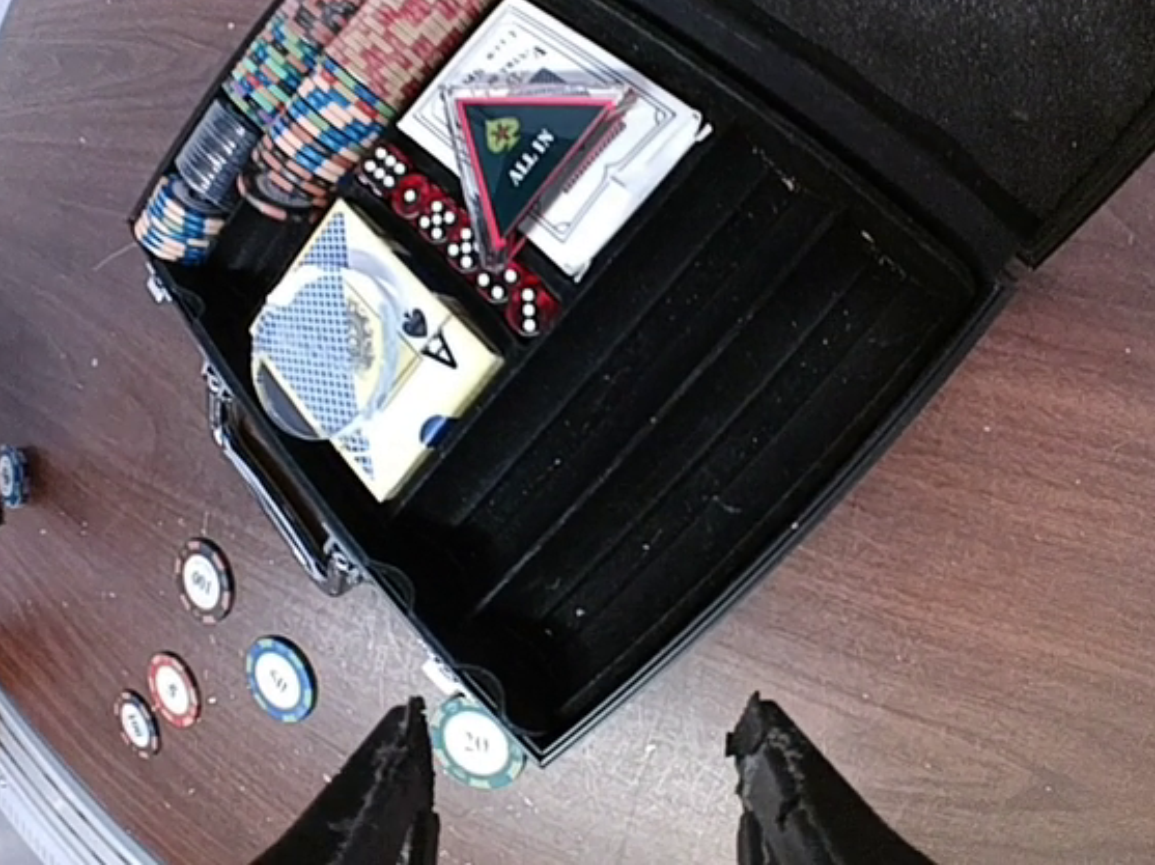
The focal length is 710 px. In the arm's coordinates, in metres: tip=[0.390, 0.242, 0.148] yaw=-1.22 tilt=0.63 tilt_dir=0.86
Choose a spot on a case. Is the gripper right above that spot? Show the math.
Case: pixel (932, 65)
Spot straight below the gripper: (707, 598)
Gap right in the picture ≈ 0.072 m
Gap up in the picture ≈ 0.135 m
Picture right, in the arm's axes = (cos(yaw), sin(yaw)) = (cos(-1.22), sin(-1.22)) = (0.344, -0.939)
Picture up, in the arm's axes = (-sin(yaw), cos(yaw)) = (0.939, 0.344)
Move = gap right × picture right + gap up × picture up = 0.072 × (0.344, -0.939) + 0.135 × (0.939, 0.344) = (0.152, -0.021) m
Target = tip + move = (0.390, 0.242) + (0.152, -0.021) = (0.542, 0.221) m
Distance to move = √(0.152² + (-0.021)²) = 0.153 m
Lined up (within 0.02 m)? 0.153 ≥ 0.02, so no
